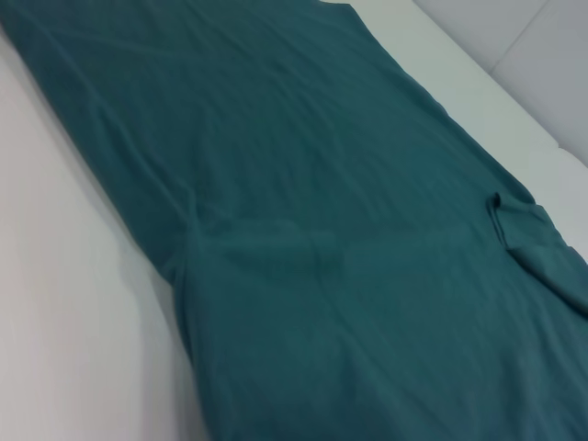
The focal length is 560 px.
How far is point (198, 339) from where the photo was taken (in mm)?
258

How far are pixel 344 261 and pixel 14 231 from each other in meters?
0.196

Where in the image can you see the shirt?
(322, 239)

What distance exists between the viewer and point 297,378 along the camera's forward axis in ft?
0.896

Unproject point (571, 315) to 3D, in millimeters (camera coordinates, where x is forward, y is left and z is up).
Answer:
(484, -242, -78)

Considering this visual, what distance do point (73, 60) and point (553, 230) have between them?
465 millimetres

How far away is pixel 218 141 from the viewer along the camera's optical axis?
15.63 inches

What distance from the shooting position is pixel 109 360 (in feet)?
0.786

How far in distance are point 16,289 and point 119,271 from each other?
0.049m

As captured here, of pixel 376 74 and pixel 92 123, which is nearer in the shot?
pixel 92 123

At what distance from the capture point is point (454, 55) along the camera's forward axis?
0.989 m

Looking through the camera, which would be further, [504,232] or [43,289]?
[504,232]

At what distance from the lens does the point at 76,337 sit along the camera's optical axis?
0.785ft

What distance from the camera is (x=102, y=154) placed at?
0.321m

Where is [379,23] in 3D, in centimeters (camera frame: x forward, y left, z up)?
(88.1, -14.4, 31.4)

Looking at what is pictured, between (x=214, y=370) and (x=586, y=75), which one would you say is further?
(x=586, y=75)

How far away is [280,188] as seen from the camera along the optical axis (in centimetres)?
39.4

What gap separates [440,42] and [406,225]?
66.7 centimetres
